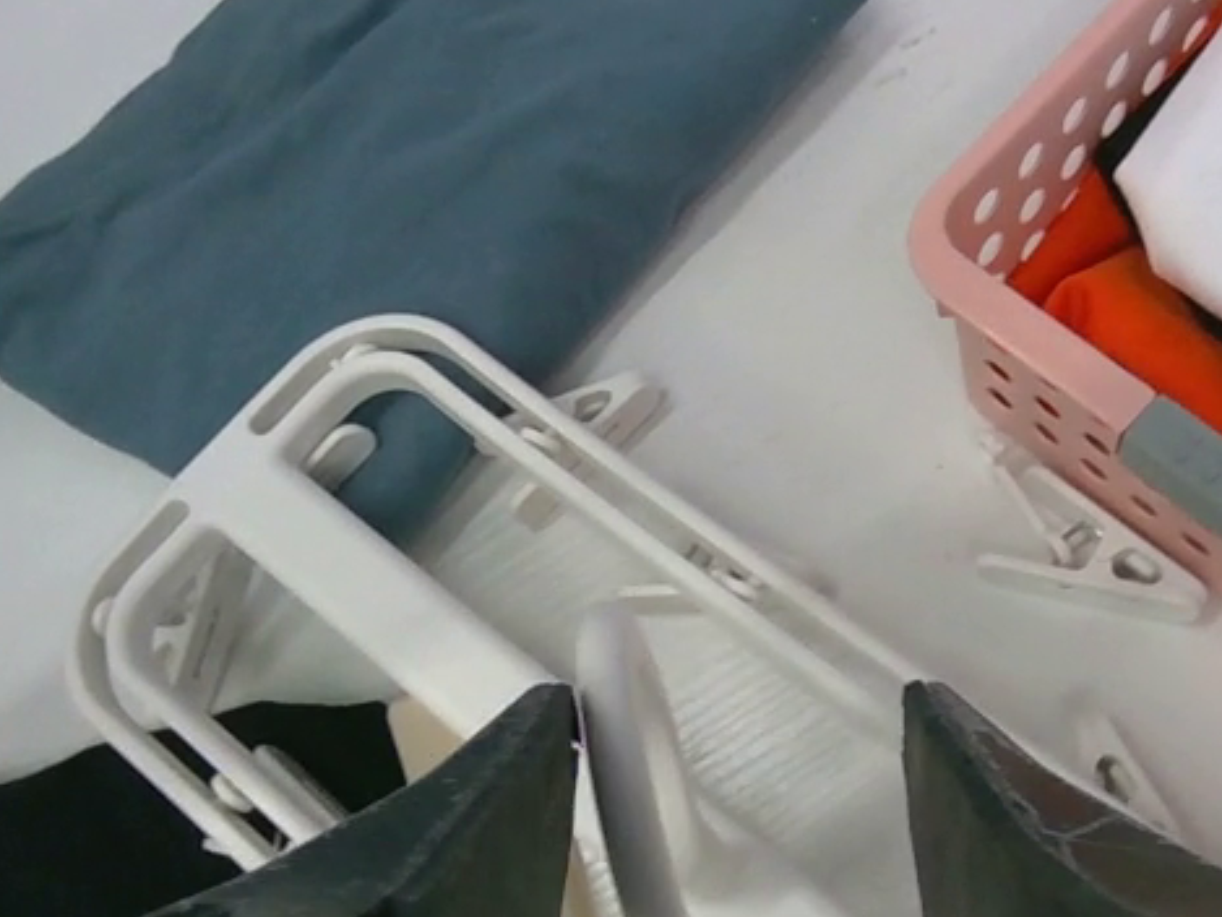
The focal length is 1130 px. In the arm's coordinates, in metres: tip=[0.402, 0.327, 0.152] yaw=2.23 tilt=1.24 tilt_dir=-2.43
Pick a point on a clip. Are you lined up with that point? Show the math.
Clip: pixel (1100, 569)
Spot straight below the gripper: (836, 833)
Offset right in the image: about 0.068 m
Offset up in the image: about 0.062 m
Image right, in the arm's axes = (cos(yaw), sin(yaw)) = (cos(2.23), sin(2.23)) = (-0.612, 0.790)
Image up, in the arm's axes = (-sin(yaw), cos(yaw)) = (-0.790, -0.612)
Move = offset right * image right + offset up * image up = 0.068 * (-0.612, 0.790) + 0.062 * (-0.790, -0.612) = (-0.091, 0.016) m
New position = tip + move = (0.402, 0.327) + (-0.091, 0.016) = (0.311, 0.343) m
Length of the move = sqrt((-0.091)^2 + 0.016^2) = 0.092 m
Lined up (within 0.02 m)? 0.092 >= 0.02, so no
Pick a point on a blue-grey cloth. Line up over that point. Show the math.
Blue-grey cloth: pixel (426, 139)
Spot straight below the gripper: (836, 833)
Offset right in the image: about -0.112 m
Offset up in the image: about 0.200 m
Image right, in the arm's axes = (cos(yaw), sin(yaw)) = (cos(2.23), sin(2.23)) = (-0.612, 0.790)
Image up, in the arm's axes = (-sin(yaw), cos(yaw)) = (-0.790, -0.612)
Move = offset right * image right + offset up * image up = -0.112 * (-0.612, 0.790) + 0.200 * (-0.790, -0.612) = (-0.089, -0.211) m
New position = tip + move = (0.402, 0.327) + (-0.089, -0.211) = (0.313, 0.116) m
Length of the move = sqrt((-0.089)^2 + (-0.211)^2) = 0.229 m
Lined up already (within 0.02 m)? 0.229 >= 0.02, so no
